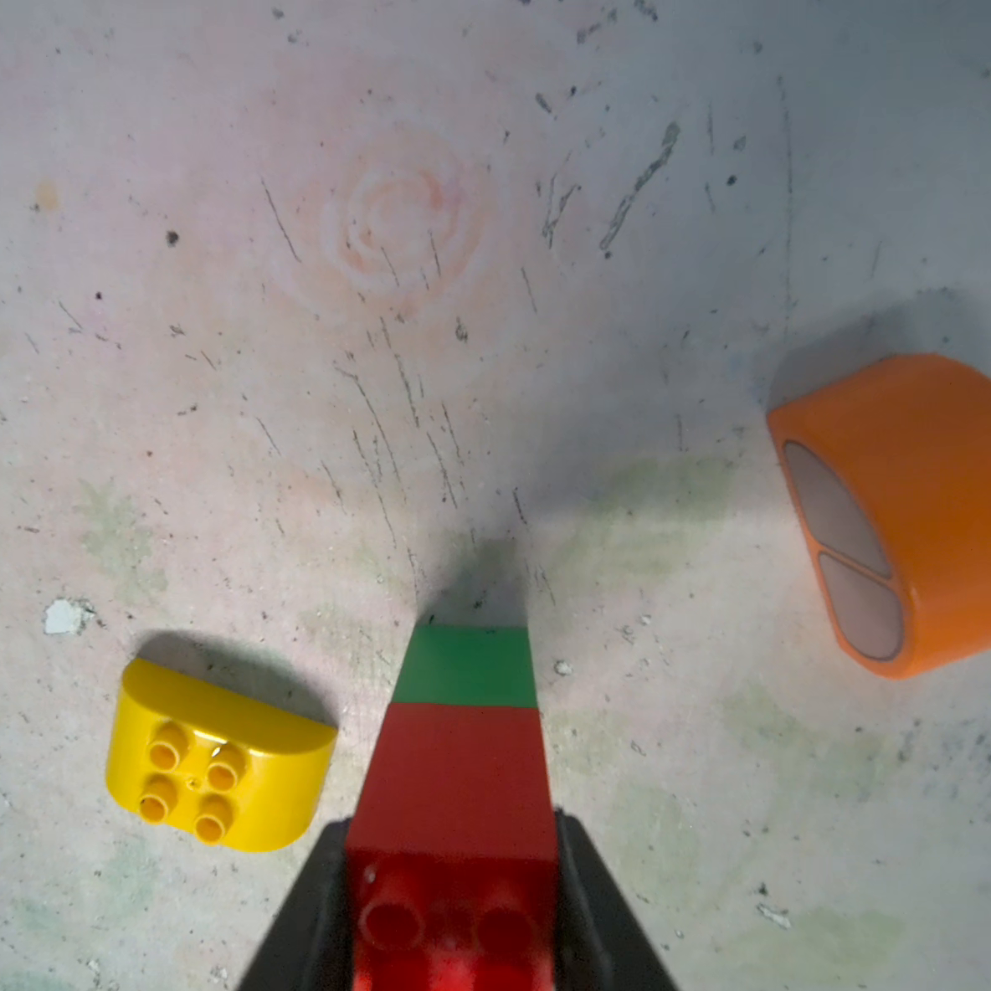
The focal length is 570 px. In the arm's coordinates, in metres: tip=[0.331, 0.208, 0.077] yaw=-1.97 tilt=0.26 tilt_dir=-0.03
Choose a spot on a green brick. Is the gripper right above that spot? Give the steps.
Green brick: pixel (467, 678)
Going straight down, the gripper lands at: (442, 842)
Offset right in the image ≈ 0.002 m
Offset up in the image ≈ 0.010 m
Image right, in the arm's axes = (cos(yaw), sin(yaw)) = (cos(-1.97), sin(-1.97)) = (-0.389, -0.921)
Image up, in the arm's axes = (-sin(yaw), cos(yaw)) = (0.921, -0.389)
Move = offset right * image right + offset up * image up = 0.002 * (-0.389, -0.921) + 0.010 * (0.921, -0.389) = (0.008, -0.006) m
Target = tip + move = (0.331, 0.208) + (0.008, -0.006) = (0.339, 0.202) m
Distance to move = sqrt(0.008^2 + (-0.006)^2) = 0.010 m
Lined up (within 0.02 m)? 0.010 < 0.02, so yes
